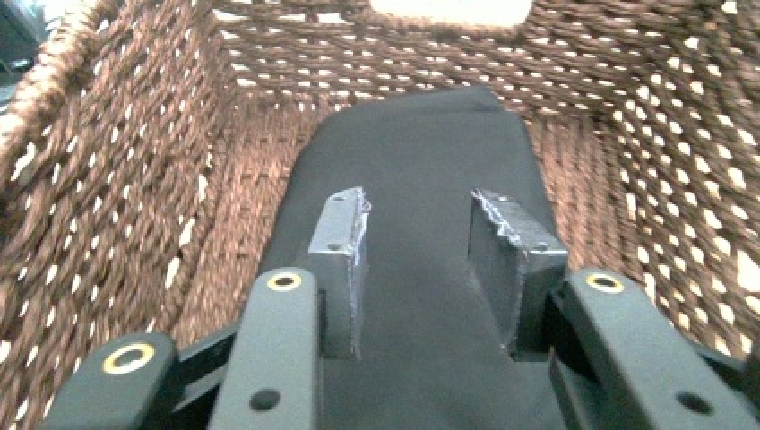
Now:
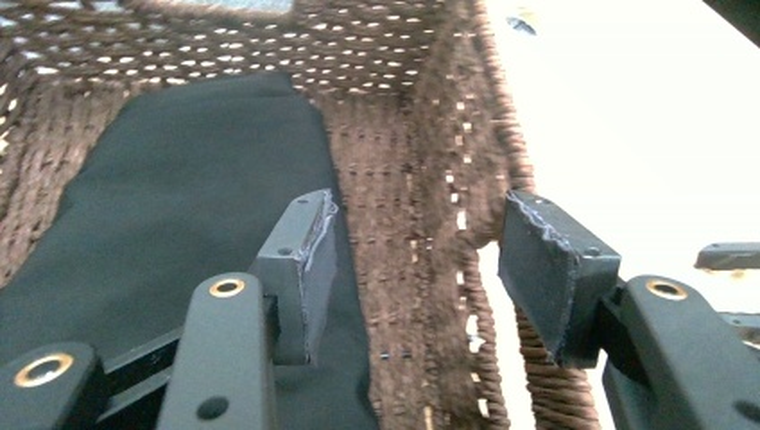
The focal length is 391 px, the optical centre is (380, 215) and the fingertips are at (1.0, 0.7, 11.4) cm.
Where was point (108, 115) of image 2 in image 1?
[299, 128]
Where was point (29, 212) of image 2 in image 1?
[234, 226]
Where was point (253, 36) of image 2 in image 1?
[465, 50]
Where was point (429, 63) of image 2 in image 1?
[650, 82]
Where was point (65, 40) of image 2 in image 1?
[277, 52]
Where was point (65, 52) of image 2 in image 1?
[271, 64]
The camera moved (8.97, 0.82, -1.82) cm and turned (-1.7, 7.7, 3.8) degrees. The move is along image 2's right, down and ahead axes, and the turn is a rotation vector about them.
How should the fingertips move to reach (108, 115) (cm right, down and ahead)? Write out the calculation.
In image 1: (299, 128)
Lens distortion: small
Corrected for the turn = (299, 128) rotated by (1.7, -7.7, -3.8) degrees = (235, 120)
Shift in x = 235 − 108 = 127 px
Pixels from centre = 235 − 380 = -145 px
Depth = (focal length × move right − pixels from centre × move ahead) / shift = (391 × 8.97 − (-145) × (-1.82)) / 127 = (3507.27 − 263.9) / 127 = 3243.37 / 127 = 25.5 cm
Right of the camera ≈ -17.9 cm
Down from the camera ≈ -6.6 cm
Offset = (right, down, depth) − fingertips = (-17.9, -6.6, 25.5) − (1.0, 0.7, 11.4) = (-18.9, -7.3, 14.1) cm
Between the fingers? no
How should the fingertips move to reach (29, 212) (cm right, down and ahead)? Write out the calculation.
In image 1: (234, 226)
Lens distortion: small
Corrected for the turn = (234, 226) rotated by (1.7, -7.7, -3.8) degrees = (171, 227)
Shift in x = 171 − 29 = 142 px
Pixels from centre = 171 − 380 = -209 px
Depth = (focal length × move right − pixels from centre × move ahead) / shift = (391 × 8.97 − (-209) × (-1.82)) / 142 = (3507.27 − 380.38) / 142 = 3126.89 / 142 = 22.0 cm
Right of the camera ≈ -20.0 cm
Down from the camera ≈ -0.2 cm
Offset = (right, down, depth) − fingertips = (-20.0, -0.2, 22.0) − (1.0, 0.7, 11.4) = (-21.0, -0.9, 10.6) cm
Between the fingers? no
